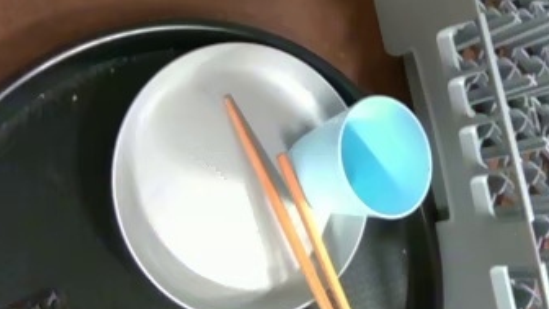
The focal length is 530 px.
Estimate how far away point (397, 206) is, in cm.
33.9
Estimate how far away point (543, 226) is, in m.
0.519
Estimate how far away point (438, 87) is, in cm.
43.5
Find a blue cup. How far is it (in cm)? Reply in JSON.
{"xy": [361, 159], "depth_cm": 37.3}
